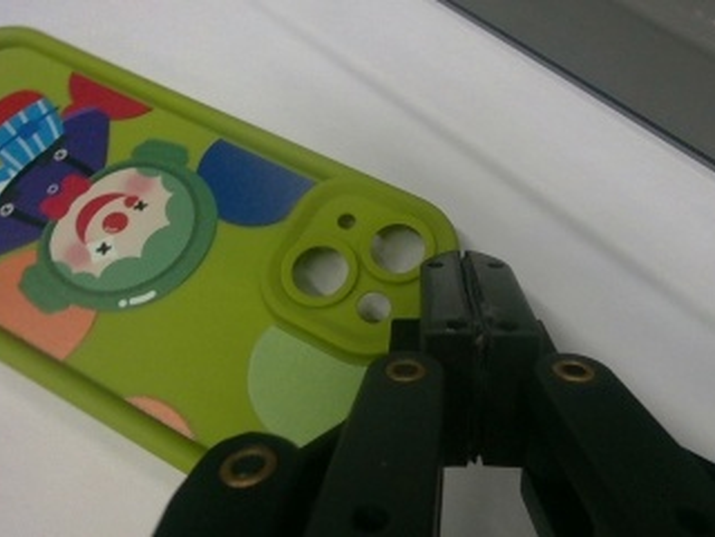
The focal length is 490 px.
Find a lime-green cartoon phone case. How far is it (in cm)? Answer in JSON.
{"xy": [182, 262], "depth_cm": 11.1}
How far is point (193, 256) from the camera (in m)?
0.112
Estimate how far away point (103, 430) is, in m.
0.107
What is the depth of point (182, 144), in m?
0.124
